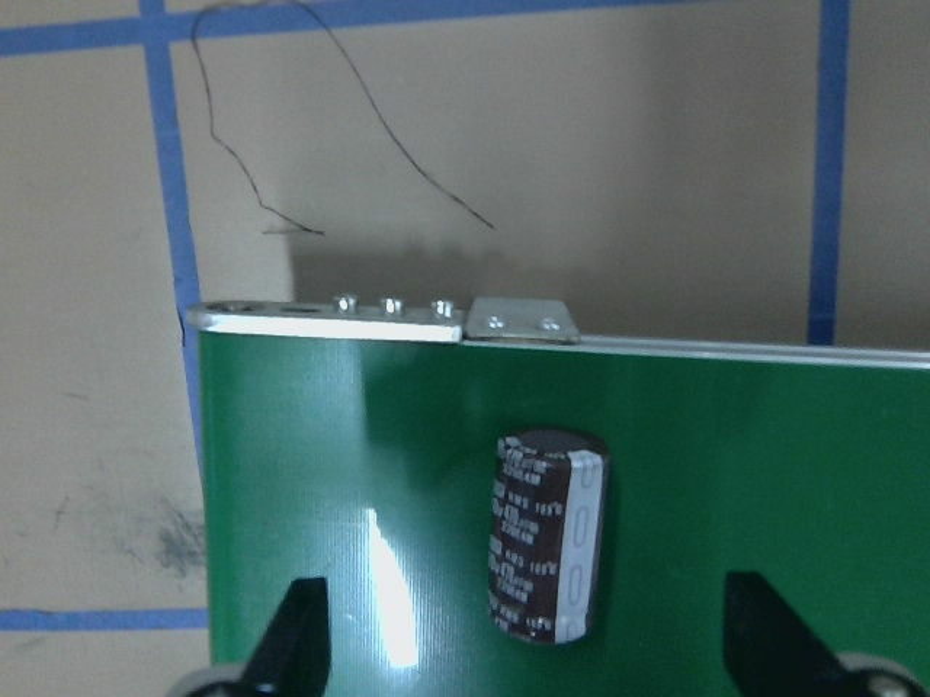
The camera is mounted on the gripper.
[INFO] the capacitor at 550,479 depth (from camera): 0.188 m
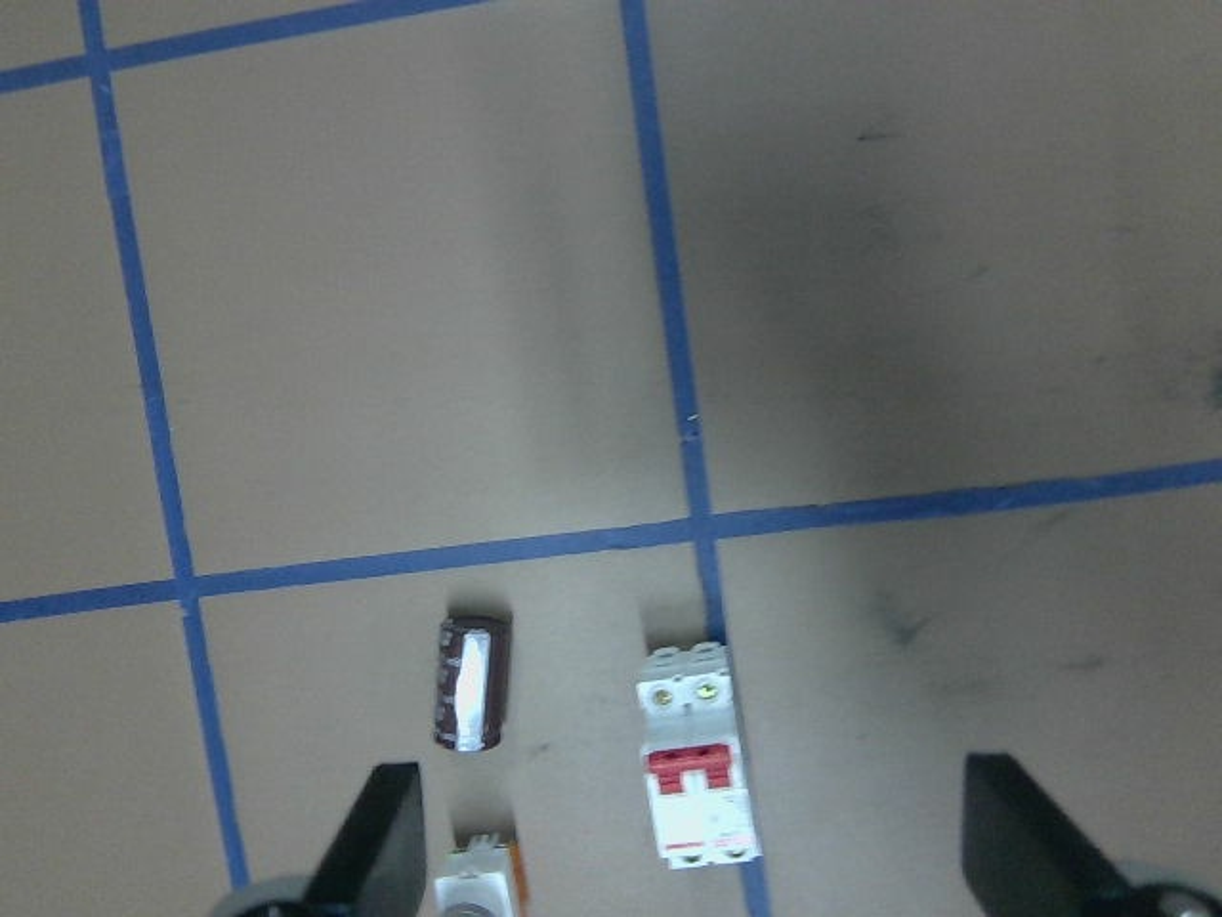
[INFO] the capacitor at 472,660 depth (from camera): 0.372 m
